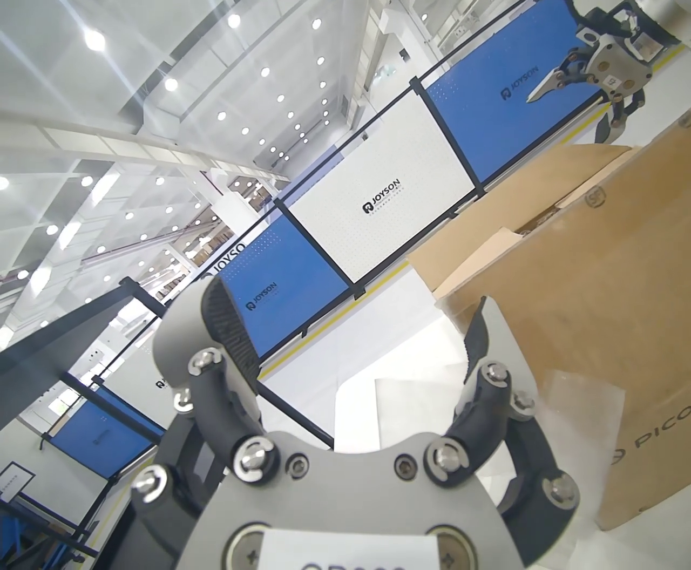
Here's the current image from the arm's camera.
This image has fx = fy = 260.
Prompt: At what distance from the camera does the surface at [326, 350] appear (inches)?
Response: Approx. 83.7 inches

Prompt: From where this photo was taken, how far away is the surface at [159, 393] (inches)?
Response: Approx. 103.4 inches

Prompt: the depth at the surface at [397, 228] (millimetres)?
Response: Approx. 2377 millimetres

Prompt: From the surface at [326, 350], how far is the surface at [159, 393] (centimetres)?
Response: Approx. 199.8 centimetres

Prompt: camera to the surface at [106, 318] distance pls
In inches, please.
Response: Approx. 20.8 inches

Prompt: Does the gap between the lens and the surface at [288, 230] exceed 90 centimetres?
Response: Yes

